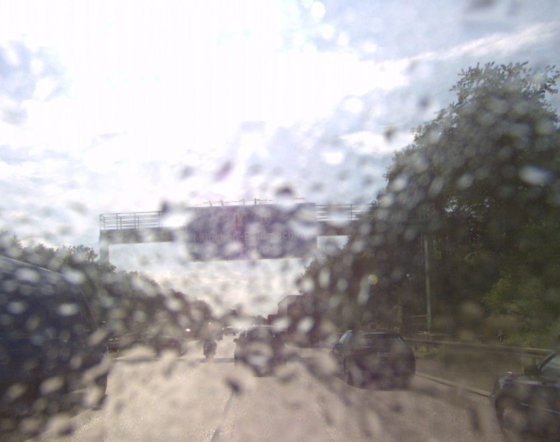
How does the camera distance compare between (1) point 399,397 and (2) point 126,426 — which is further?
(1) point 399,397

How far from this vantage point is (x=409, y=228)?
32.0 m

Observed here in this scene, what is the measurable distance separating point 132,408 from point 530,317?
1936 cm

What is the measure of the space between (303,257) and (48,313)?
2364 cm

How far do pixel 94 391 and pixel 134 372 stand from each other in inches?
254

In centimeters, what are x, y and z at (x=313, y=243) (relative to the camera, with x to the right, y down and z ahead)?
(192, 140, 3125)

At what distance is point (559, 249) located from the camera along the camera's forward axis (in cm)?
2561

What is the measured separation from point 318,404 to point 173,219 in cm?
2437

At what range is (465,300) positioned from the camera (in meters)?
32.4

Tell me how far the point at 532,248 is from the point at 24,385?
27.9 m

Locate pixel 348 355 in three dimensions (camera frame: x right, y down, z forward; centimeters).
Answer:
(171, 335, 1249)

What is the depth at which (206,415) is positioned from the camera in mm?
8052

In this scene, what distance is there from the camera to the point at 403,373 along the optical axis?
1227 cm

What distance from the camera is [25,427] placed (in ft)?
22.7

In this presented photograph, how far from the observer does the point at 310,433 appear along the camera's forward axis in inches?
266

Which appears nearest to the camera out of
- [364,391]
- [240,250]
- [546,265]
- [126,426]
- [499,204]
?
[126,426]

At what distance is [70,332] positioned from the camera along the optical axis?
29.8 feet

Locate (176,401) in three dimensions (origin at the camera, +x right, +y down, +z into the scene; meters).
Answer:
(-2.17, 3.65, 9.87)

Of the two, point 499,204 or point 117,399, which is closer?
point 117,399

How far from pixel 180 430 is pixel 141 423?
0.82 metres

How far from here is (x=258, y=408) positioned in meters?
8.84

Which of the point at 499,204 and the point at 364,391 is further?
the point at 499,204

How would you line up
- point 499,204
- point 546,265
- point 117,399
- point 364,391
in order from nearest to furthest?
point 117,399 < point 364,391 < point 546,265 < point 499,204
